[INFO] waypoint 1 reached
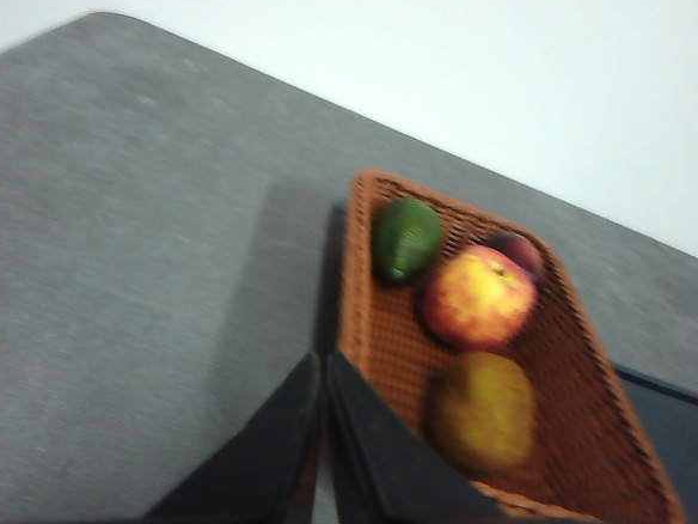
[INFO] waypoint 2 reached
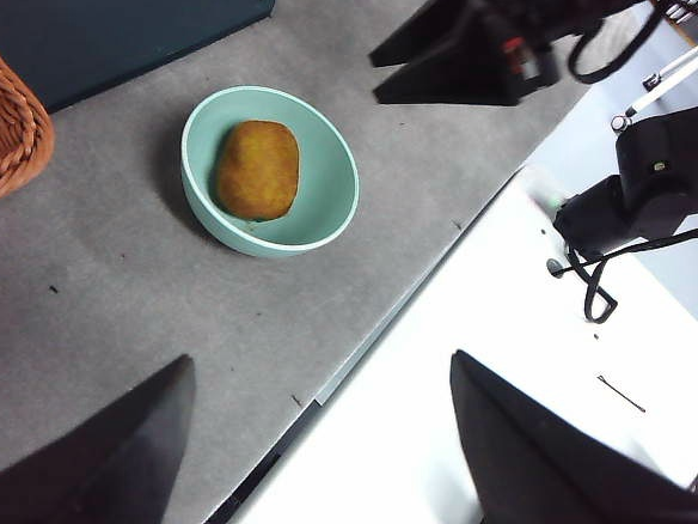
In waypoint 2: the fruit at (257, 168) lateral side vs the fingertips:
Left
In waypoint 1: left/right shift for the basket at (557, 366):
0.166 meters right
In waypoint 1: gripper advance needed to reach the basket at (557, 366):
0.229 meters
